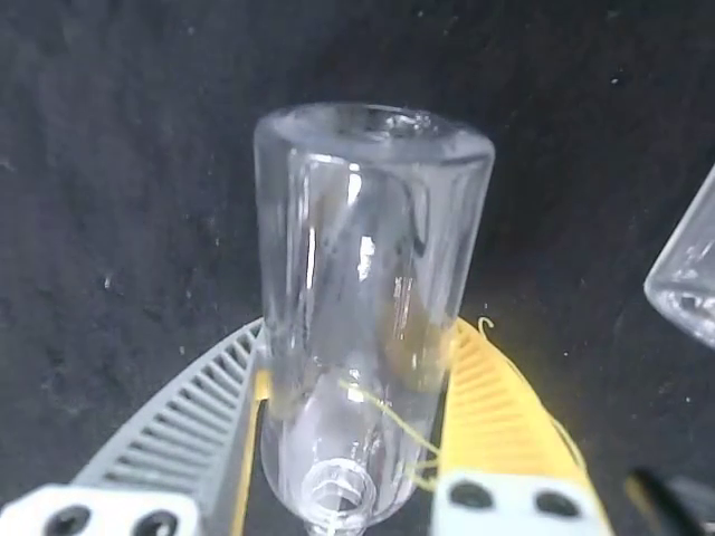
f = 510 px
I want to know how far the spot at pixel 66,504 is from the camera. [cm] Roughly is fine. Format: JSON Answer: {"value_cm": 7}
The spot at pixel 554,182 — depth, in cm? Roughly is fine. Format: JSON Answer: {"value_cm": 12}
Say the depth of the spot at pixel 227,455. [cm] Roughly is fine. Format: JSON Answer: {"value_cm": 9}
